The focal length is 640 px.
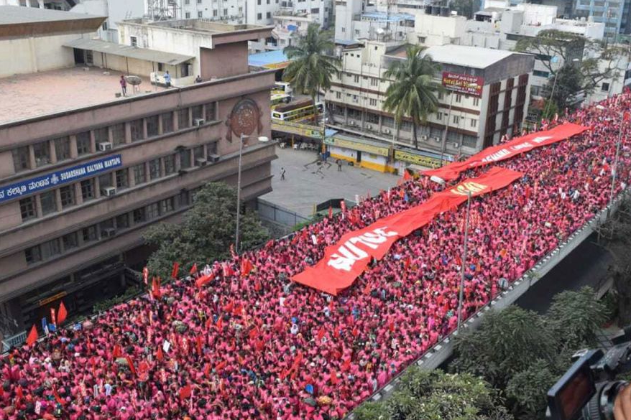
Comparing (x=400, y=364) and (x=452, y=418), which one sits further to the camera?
(x=400, y=364)

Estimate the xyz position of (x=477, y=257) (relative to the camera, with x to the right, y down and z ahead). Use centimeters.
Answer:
(705, 206, 2761)

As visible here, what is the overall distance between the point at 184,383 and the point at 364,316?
6922mm

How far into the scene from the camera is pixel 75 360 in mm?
21313

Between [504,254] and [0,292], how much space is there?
22693mm

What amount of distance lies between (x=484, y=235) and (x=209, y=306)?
43.1ft

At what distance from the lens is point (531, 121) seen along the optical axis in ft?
214

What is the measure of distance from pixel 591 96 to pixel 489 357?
6210 centimetres

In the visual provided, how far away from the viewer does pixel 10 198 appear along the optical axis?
28.1 m

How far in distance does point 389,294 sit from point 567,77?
165 feet

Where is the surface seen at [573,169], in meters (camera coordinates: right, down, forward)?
(15.61, -2.44, 38.20)

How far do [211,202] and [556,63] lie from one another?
5588cm

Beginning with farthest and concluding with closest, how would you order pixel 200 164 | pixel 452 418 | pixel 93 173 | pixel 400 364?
pixel 200 164
pixel 93 173
pixel 400 364
pixel 452 418

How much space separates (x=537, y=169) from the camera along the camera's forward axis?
3827 cm

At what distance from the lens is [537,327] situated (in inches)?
887

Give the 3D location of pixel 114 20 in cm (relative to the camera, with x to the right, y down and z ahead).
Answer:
(-2396, -2264, 7565)

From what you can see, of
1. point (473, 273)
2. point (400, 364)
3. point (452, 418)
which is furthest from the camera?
point (473, 273)

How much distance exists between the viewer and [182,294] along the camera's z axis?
999 inches

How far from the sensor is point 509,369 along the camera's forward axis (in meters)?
21.2

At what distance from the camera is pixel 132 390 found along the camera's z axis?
19.5 meters

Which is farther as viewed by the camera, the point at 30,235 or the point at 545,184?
the point at 545,184

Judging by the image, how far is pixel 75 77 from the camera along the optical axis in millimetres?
37849

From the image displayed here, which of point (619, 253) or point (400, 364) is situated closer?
point (400, 364)
